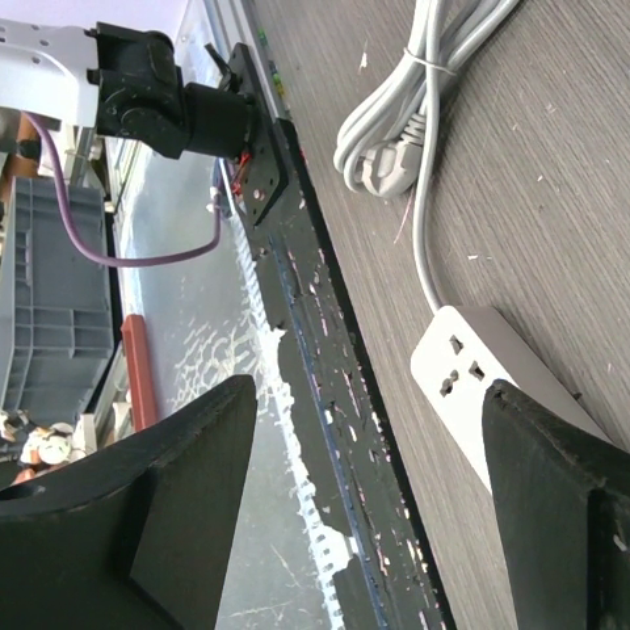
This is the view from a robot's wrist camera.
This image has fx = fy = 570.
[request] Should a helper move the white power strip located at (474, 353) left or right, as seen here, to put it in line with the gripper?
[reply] left
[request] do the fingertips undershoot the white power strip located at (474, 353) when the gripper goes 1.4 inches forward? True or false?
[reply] true
